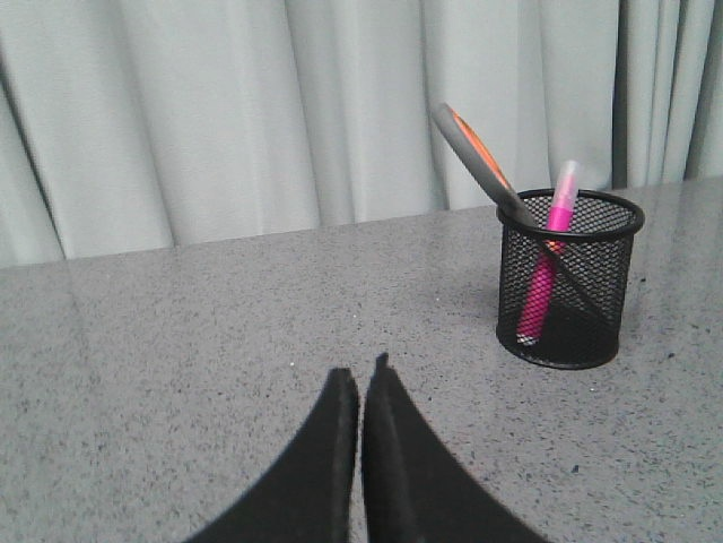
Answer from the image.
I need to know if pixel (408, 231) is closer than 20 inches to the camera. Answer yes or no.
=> No.
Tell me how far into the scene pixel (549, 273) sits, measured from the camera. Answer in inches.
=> Roughly 13.3 inches.
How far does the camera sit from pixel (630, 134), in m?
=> Roughly 0.691 meters.
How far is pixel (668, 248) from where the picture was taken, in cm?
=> Roughly 51.8 centimeters.
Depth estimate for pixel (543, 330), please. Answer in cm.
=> Roughly 36.0 centimeters.
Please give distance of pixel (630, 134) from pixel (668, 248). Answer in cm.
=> Roughly 22.8 centimeters.
